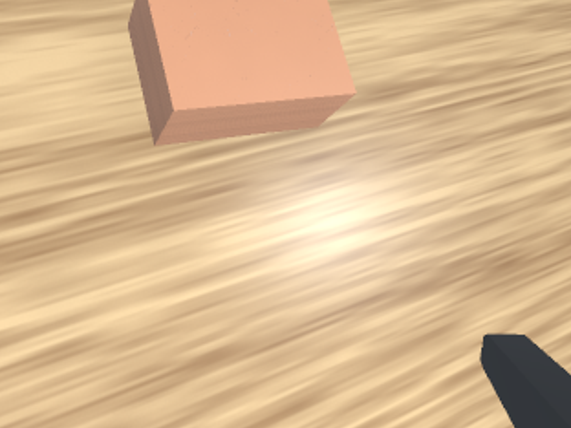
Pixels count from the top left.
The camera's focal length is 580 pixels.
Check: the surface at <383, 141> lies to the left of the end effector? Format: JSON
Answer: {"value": false}
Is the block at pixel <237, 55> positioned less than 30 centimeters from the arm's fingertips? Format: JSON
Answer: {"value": true}
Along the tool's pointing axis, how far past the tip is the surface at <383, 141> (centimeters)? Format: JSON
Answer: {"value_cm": 17.0}
